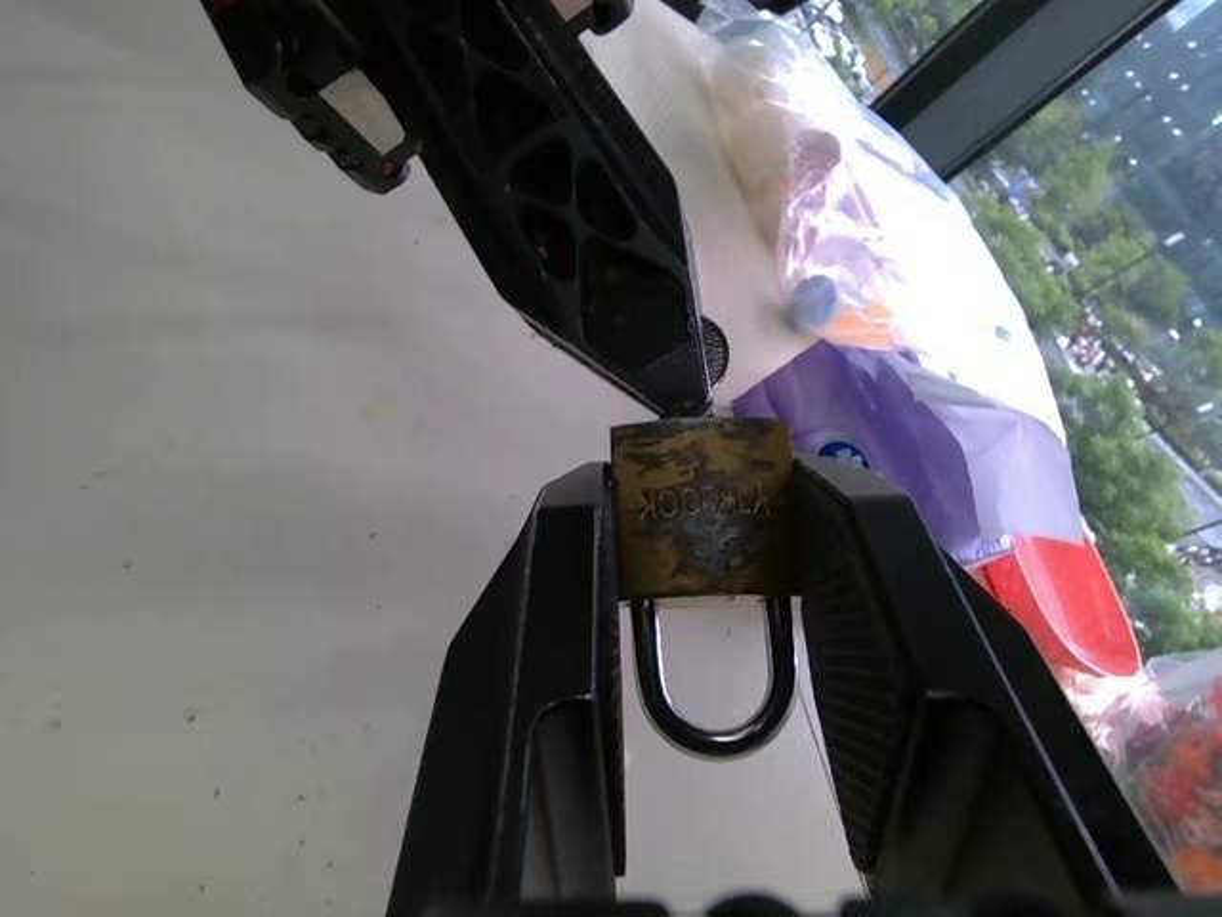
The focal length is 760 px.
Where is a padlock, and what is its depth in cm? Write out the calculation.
Location: (707, 514)
Edges: (700, 419), (719, 756)
Size in the image = sqrt((719 - 700)^2 + (756 - 419)^2) = 338 px
True size: about 4.5 cm
Depth = focal length * true size / size in the image = 760 * 4.5 / 338 = 10.1 cm
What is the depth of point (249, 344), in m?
0.208
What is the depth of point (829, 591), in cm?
8.0
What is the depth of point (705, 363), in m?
0.113
